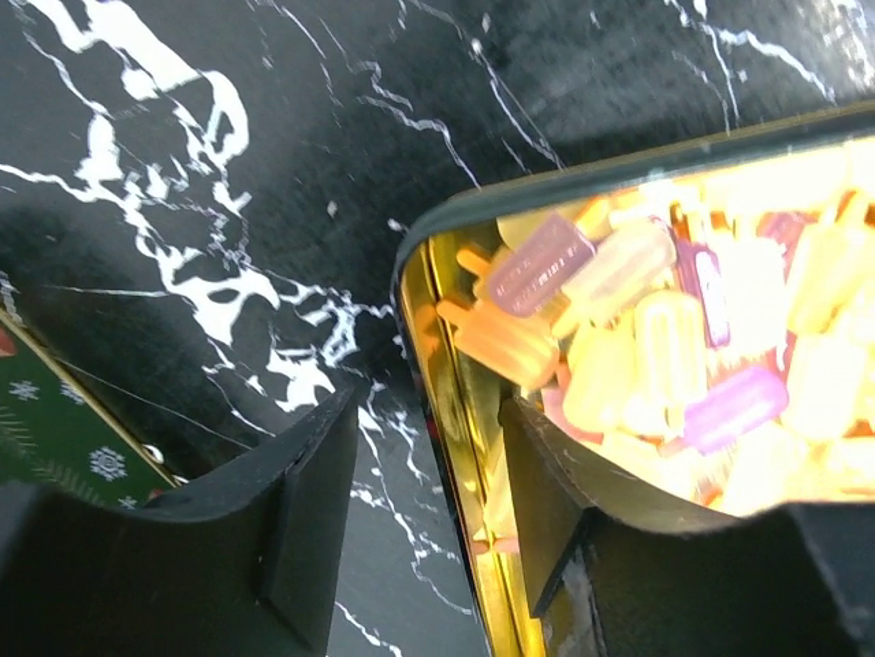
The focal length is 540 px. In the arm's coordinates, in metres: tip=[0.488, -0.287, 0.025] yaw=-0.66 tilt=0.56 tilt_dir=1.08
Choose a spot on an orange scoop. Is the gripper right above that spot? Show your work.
Orange scoop: at (517, 348)
Spot straight below the gripper: (432, 402)
Error right in the picture ≈ 0.022 m
Error up in the picture ≈ 0.019 m
Picture right, in the arm's axes = (cos(yaw), sin(yaw)) = (cos(-0.66), sin(-0.66)) = (0.790, -0.613)
Picture up, in the arm's axes = (-sin(yaw), cos(yaw)) = (0.613, 0.790)
Move = error right * picture right + error up * picture up = 0.022 * (0.790, -0.613) + 0.019 * (0.613, 0.790) = (0.029, 0.002) m
New position = tip + move = (0.488, -0.287) + (0.029, 0.002) = (0.517, -0.285) m
Distance to move = sqrt(0.029^2 + 0.002^2) = 0.029 m
Lined up (within 0.02 m)? 0.029 >= 0.02, so no
